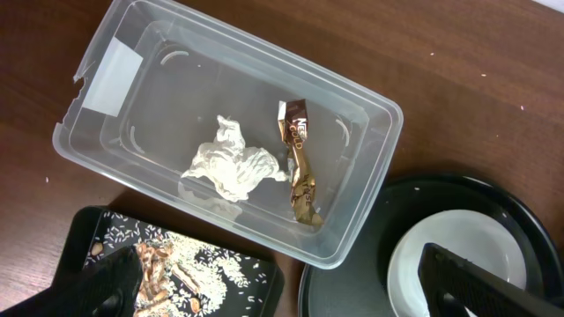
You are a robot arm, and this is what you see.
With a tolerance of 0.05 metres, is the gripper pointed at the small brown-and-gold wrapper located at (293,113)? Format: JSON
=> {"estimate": true}
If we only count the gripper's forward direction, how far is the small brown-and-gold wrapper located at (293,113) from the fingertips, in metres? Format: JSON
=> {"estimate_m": 0.264}
